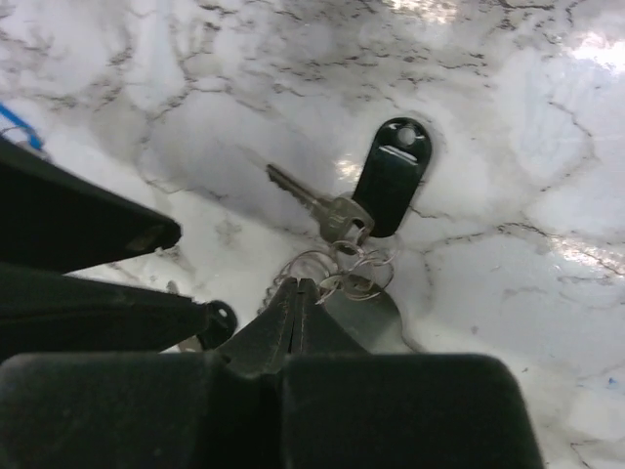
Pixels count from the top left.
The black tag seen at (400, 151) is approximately 2 centimetres in width.
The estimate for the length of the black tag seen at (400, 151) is 4 centimetres.
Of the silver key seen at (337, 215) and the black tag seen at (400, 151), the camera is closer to the black tag.
